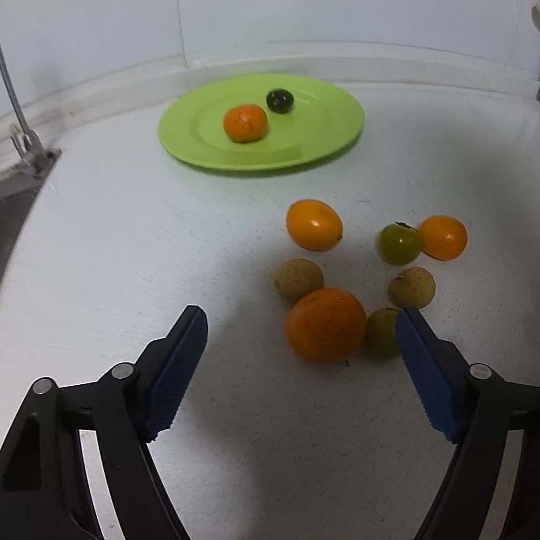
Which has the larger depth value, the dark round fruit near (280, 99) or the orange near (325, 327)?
The dark round fruit.
